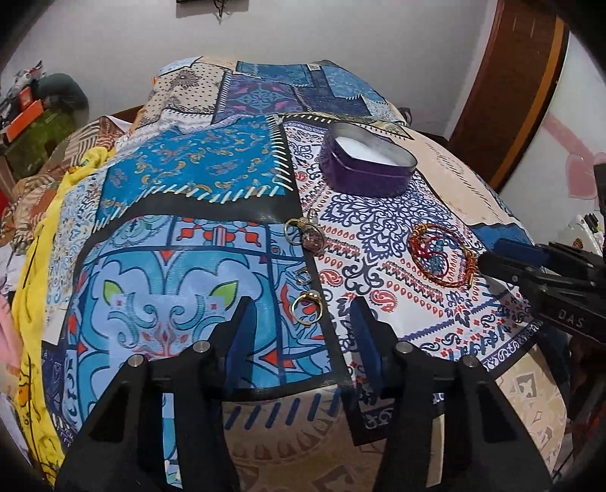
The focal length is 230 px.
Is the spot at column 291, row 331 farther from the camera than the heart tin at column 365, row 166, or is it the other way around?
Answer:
the heart tin at column 365, row 166
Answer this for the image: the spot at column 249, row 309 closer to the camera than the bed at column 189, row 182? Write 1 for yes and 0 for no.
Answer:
1
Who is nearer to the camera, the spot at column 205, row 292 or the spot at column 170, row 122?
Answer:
the spot at column 205, row 292
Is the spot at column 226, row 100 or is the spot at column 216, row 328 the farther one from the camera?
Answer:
the spot at column 226, row 100
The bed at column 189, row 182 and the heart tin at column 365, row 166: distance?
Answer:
148 millimetres
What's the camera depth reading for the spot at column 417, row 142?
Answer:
351 millimetres
